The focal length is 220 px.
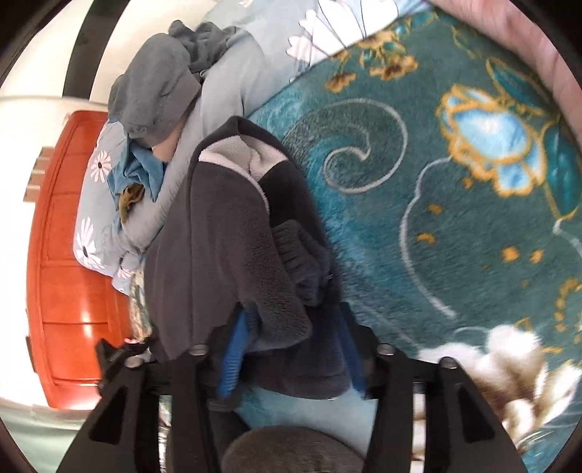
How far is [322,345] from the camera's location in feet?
0.445

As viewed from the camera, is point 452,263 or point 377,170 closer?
point 452,263

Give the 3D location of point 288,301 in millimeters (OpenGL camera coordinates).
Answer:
(-1, -27, -114)

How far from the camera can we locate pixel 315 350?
13.6 centimetres

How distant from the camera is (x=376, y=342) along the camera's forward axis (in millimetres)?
80

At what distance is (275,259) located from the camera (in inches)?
4.92

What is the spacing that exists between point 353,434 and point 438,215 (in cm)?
18.6

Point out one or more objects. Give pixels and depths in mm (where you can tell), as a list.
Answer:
- orange wooden headboard (70, 257)
- jacket (222, 232): 138 mm

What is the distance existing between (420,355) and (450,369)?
0.065m

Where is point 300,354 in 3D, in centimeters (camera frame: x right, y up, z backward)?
(0.7, -7.3, -14.2)

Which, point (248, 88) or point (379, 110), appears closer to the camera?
point (379, 110)

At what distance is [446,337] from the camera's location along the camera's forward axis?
0.103 metres

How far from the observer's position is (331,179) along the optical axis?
168 mm

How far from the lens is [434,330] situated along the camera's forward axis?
4.31 inches

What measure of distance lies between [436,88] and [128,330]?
1199 millimetres

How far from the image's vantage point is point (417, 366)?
69 mm

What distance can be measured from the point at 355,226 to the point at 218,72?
0.914 feet

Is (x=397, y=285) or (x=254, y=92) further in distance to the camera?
(x=254, y=92)
